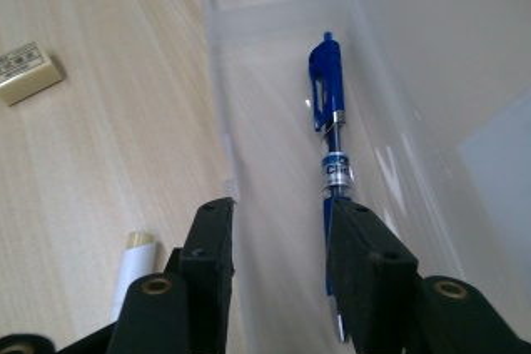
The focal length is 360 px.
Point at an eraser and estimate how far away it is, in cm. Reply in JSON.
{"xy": [22, 72], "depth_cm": 18.2}
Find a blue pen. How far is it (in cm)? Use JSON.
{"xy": [324, 55], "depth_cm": 17.8}
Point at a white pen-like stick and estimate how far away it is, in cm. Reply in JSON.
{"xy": [141, 249], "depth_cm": 14.2}
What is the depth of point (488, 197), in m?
0.15
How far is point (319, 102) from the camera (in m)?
0.17
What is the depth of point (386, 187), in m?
0.16
